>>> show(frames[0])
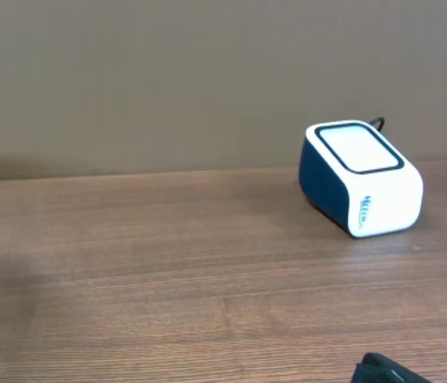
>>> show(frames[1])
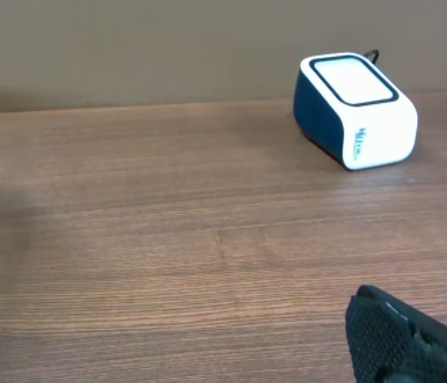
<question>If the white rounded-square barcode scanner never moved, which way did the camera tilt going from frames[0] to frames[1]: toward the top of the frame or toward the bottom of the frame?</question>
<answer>Toward the bottom of the frame.</answer>
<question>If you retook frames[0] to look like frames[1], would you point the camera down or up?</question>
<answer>Down.</answer>
